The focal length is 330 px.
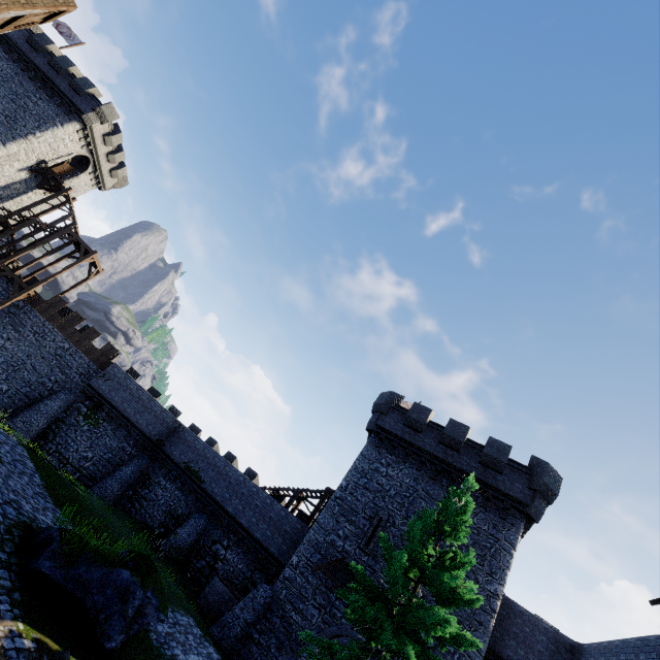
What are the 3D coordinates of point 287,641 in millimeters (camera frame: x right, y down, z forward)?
(-2105, 15347, 16234)

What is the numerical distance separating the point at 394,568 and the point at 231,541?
1771 cm

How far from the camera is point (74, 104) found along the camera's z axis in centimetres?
3092

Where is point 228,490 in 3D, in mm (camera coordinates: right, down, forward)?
(-7816, 12338, 25391)

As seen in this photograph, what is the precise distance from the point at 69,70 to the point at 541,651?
55.7m

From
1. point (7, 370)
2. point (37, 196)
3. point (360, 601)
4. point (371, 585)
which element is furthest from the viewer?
point (37, 196)

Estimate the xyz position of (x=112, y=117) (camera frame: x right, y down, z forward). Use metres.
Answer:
(-21.30, -20.89, 32.38)

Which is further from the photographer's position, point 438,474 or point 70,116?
point 70,116

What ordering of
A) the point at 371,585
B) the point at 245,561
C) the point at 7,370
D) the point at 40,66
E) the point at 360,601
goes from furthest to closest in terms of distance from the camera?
the point at 40,66, the point at 7,370, the point at 245,561, the point at 371,585, the point at 360,601

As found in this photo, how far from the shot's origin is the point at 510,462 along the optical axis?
65.2 ft

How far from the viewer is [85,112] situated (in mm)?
31062

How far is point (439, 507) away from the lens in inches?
475

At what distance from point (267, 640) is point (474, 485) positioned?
13.3 metres

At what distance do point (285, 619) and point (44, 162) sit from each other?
42.1 m

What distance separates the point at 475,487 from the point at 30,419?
3146cm

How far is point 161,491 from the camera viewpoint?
88.0 feet

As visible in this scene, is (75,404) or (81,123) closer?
(75,404)

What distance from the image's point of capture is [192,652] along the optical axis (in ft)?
43.3

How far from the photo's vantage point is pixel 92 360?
1157 inches

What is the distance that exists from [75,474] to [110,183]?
32.8m

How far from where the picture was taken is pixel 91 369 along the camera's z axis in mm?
29188

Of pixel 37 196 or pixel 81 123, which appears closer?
pixel 81 123

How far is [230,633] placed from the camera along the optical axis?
16.3 meters
